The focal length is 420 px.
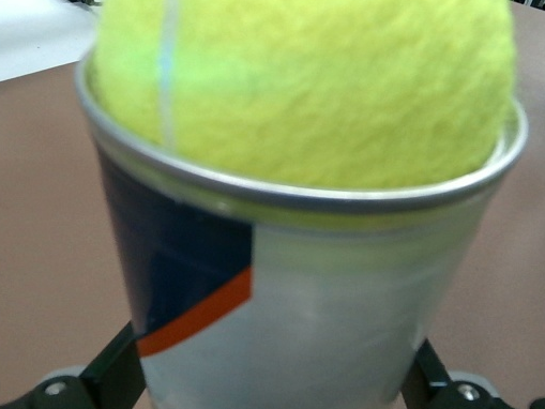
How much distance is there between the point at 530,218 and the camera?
0.35 metres

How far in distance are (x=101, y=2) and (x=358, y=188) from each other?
2.474ft

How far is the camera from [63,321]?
0.864 ft

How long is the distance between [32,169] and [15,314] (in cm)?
14.6

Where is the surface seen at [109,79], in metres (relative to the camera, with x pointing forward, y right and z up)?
(0.073, -0.028, 0.022)

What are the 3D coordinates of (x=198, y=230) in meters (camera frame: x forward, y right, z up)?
(0.074, -0.013, -0.005)

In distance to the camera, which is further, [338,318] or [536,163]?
[536,163]

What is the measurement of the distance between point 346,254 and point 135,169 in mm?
40

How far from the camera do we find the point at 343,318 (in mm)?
85

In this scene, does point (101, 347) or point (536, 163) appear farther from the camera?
point (536, 163)

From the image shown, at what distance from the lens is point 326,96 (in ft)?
0.21

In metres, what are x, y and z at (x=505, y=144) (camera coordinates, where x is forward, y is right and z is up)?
(0.080, 0.047, 0.012)

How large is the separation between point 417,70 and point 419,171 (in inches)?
0.71

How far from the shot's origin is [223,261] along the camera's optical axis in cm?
7.7

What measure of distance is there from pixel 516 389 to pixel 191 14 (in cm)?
27.8

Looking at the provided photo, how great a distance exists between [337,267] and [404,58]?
0.04 meters

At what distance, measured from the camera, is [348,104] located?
66mm

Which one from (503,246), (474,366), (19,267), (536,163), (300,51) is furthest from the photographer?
(536,163)

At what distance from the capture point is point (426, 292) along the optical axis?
92 millimetres

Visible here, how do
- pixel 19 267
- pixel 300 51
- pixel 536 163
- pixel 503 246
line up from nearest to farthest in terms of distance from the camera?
pixel 300 51 → pixel 19 267 → pixel 503 246 → pixel 536 163

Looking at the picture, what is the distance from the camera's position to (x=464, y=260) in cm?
31.4

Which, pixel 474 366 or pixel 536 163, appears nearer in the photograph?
pixel 474 366

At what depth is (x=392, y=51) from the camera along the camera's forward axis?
0.207 feet
